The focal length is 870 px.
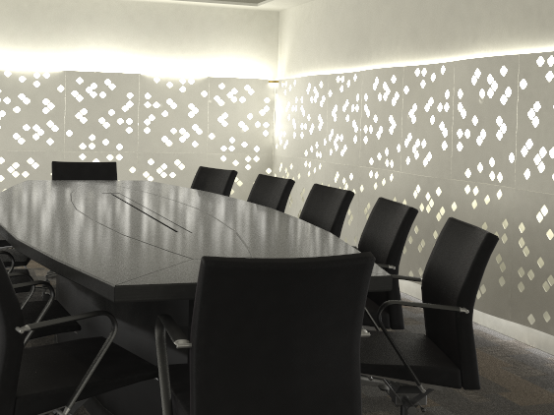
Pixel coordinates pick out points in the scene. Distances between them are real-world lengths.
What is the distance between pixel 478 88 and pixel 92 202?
205 cm

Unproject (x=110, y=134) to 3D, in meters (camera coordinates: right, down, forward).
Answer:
(-1.37, -0.60, 7.13)

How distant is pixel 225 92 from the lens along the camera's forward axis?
24.3ft

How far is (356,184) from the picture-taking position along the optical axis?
235 inches

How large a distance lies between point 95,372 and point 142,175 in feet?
16.4

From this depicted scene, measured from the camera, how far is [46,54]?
7.02 m

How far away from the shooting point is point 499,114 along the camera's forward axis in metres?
4.36

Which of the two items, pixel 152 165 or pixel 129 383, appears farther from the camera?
pixel 152 165

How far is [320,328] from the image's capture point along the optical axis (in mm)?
2054

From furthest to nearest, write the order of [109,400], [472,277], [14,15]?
[14,15] → [109,400] → [472,277]

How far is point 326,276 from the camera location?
78.6 inches

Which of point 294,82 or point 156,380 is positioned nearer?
point 156,380

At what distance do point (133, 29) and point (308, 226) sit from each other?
14.4 ft

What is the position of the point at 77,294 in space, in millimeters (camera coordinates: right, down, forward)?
(-754, 327, 3322)

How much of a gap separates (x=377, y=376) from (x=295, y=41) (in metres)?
5.09

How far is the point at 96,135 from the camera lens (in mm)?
7098

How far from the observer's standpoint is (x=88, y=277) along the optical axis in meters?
2.23

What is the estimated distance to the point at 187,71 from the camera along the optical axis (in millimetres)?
7420

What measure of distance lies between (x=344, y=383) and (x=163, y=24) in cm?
567

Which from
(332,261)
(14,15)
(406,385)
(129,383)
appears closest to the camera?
(332,261)

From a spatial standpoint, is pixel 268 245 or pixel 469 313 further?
pixel 268 245

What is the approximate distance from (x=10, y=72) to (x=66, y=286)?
12.4 ft

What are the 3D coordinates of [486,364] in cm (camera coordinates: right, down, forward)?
(93, 69, 394)
